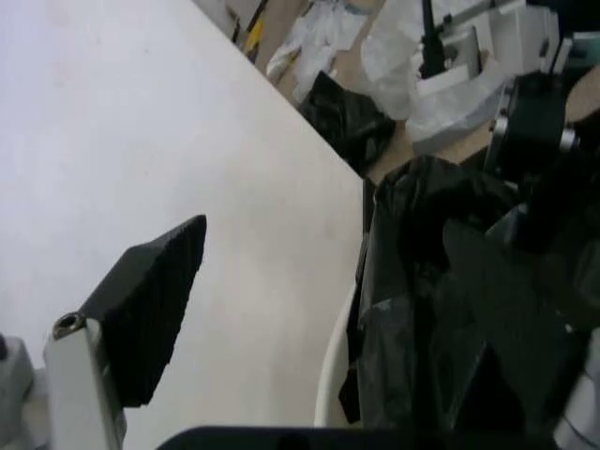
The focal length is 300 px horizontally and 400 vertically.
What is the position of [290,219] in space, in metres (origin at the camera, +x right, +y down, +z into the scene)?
(-0.015, -0.012, 0.538)

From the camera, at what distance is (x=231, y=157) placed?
1.595 ft

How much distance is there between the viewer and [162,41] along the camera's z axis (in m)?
0.458

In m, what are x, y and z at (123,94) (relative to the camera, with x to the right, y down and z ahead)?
(-0.228, -0.131, 0.391)

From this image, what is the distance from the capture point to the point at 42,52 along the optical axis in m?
0.340

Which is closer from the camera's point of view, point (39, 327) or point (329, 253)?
point (39, 327)

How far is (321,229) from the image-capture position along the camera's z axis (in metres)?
0.588

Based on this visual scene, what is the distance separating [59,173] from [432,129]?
24.76 inches

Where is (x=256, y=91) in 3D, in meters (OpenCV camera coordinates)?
(-0.080, -0.196, 0.576)

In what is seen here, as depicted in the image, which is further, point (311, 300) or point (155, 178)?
point (311, 300)

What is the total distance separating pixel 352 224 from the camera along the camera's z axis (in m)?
0.666

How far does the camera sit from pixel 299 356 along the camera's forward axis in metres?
0.470

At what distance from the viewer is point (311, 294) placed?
0.524m

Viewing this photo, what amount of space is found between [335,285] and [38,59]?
19.03 inches

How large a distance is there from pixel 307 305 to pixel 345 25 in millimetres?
1036

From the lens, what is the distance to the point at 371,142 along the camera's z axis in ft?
2.561

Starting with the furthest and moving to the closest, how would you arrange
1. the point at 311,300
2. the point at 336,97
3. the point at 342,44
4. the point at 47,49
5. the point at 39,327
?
the point at 342,44 > the point at 336,97 > the point at 311,300 > the point at 47,49 > the point at 39,327

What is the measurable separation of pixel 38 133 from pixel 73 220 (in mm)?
78

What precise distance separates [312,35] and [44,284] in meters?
1.353

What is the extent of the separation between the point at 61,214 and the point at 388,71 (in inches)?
27.18

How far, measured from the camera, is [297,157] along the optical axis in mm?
602

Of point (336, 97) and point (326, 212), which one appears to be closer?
point (326, 212)

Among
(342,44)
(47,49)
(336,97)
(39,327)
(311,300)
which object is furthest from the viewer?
(342,44)
